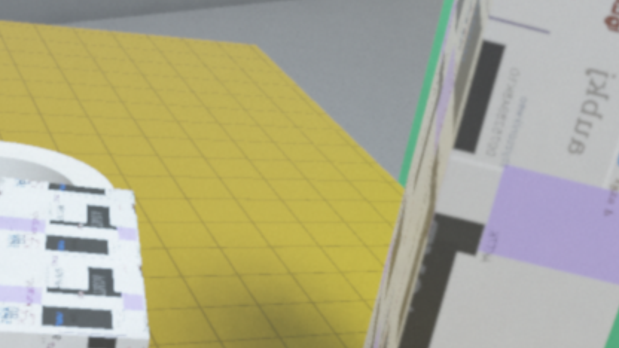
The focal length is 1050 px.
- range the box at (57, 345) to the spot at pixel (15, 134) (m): 0.387
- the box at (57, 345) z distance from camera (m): 0.403
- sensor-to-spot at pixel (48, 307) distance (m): 0.415
